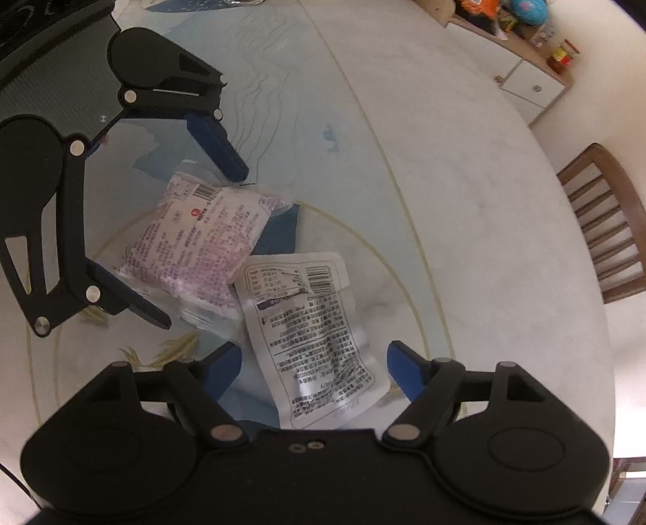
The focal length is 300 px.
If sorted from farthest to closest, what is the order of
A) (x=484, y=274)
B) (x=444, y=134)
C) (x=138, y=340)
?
(x=444, y=134), (x=484, y=274), (x=138, y=340)

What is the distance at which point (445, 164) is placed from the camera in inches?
10.11

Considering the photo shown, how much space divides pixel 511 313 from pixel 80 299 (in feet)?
0.976

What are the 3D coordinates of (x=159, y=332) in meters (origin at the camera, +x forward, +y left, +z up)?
(0.160, 0.093, -0.034)

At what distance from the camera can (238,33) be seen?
0.882 ft

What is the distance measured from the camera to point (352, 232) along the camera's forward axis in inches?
8.25

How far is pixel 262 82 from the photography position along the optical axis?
0.243 m

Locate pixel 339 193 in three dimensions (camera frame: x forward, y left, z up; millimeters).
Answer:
(218, -18, 61)

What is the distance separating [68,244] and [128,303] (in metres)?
0.041

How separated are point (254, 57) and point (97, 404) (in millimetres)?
333

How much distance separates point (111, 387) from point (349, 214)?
18.5 cm

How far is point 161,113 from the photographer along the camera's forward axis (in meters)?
0.128

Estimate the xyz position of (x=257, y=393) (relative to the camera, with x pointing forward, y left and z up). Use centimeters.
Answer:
(16.3, 3.4, -6.8)

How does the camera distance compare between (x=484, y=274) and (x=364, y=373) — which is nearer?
(x=364, y=373)

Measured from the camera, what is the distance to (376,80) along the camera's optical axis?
0.922ft

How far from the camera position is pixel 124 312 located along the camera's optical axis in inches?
6.21

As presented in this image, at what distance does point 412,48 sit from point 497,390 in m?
0.473

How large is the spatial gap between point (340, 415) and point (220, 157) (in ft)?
0.572

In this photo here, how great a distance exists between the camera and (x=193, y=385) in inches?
2.92

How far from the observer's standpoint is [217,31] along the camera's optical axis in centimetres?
26.5

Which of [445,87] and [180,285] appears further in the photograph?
[445,87]

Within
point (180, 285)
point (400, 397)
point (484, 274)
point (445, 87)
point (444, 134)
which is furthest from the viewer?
point (445, 87)

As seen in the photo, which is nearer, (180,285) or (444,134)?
(180,285)
